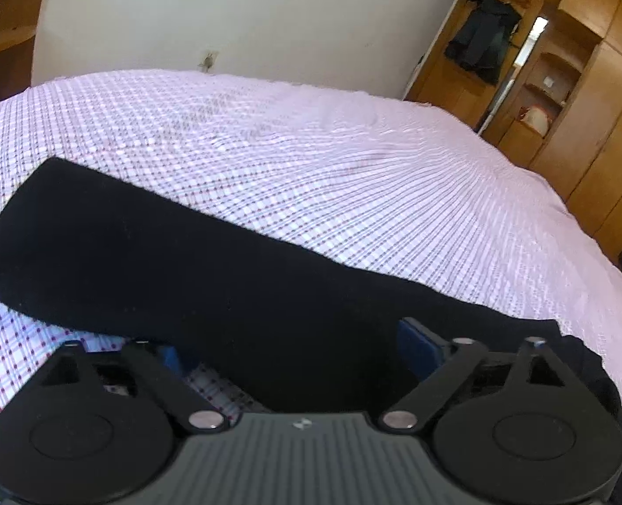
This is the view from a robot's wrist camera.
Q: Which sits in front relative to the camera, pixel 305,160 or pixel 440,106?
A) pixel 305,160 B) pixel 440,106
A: A) pixel 305,160
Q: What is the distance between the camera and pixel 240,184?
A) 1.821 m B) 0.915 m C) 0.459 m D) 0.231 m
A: D) 0.231 m
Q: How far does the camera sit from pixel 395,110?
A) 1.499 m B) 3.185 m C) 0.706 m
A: C) 0.706 m
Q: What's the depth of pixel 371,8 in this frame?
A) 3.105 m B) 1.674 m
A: B) 1.674 m
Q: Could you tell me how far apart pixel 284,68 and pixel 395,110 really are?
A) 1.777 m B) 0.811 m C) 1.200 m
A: C) 1.200 m
